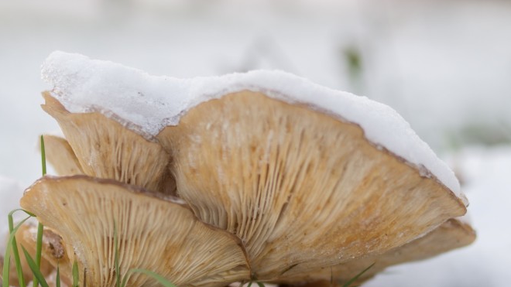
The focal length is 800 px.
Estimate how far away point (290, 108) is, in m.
0.193
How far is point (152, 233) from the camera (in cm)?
21.5
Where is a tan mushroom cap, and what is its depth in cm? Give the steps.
Location: (299, 183)
Endpoints: (158, 138), (461, 214)
Apparent span = √((461 − 158)² + (214 − 138)²) = 312 px
Real span ≈ 8.2 cm
Depth = focal length × real span ÷ apparent span = 800 × 8.2 ÷ 312 = 21.0 cm
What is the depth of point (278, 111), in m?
0.195
